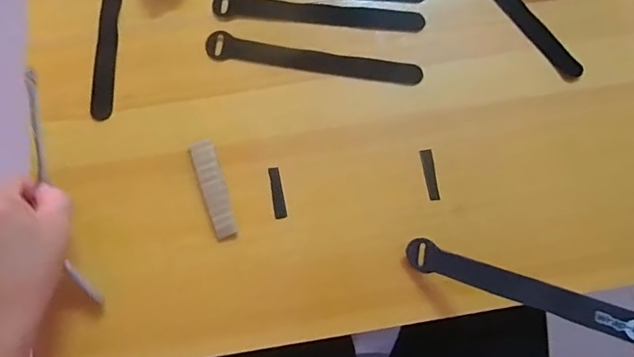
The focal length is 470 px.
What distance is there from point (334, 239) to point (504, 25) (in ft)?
0.83

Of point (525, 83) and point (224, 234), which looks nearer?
point (224, 234)

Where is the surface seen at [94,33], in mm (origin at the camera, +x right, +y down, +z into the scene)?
(-206, -133, 420)

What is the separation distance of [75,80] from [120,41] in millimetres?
53

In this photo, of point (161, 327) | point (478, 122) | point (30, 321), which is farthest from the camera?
point (478, 122)

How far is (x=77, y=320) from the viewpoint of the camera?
37.3cm

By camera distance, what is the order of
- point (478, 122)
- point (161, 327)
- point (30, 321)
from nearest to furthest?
point (30, 321) → point (161, 327) → point (478, 122)

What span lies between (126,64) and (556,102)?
1.293 feet

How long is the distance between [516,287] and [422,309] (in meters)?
0.08

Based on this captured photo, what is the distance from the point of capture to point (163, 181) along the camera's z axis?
16.32 inches

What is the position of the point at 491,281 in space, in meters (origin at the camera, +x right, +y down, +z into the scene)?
(0.129, 0.076, 0.354)

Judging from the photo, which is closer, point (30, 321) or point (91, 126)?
point (30, 321)

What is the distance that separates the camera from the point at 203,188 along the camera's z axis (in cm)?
39.3

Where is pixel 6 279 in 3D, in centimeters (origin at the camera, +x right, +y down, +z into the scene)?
(-19.7, 6.3, 29.5)

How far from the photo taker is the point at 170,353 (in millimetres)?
376

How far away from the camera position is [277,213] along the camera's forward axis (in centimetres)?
39.9

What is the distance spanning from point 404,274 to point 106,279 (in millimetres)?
246

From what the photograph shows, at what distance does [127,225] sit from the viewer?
405 millimetres

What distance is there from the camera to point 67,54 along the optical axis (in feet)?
1.35

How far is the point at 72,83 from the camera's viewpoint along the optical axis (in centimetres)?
40.9

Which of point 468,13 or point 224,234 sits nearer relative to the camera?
point 224,234

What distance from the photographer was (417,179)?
1.337 ft

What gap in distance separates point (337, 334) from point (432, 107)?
0.21 metres
